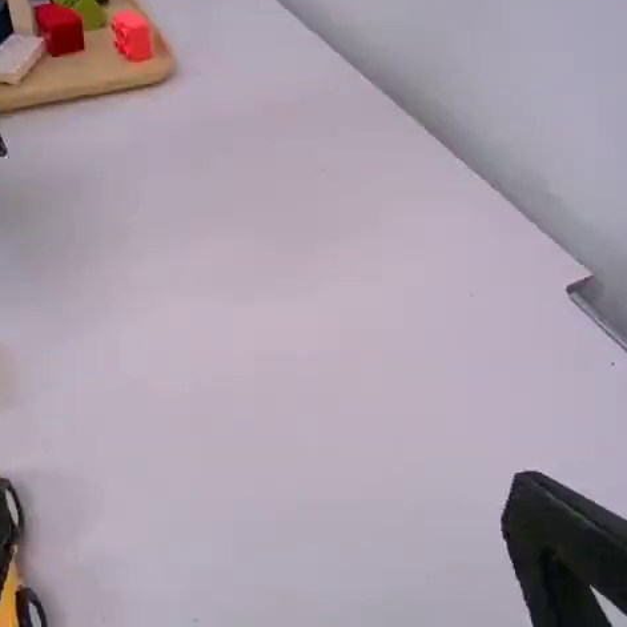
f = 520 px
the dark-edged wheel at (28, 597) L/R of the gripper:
left
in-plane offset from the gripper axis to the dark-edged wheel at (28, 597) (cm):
9 left, then 11 down
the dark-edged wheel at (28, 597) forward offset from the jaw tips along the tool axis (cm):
6
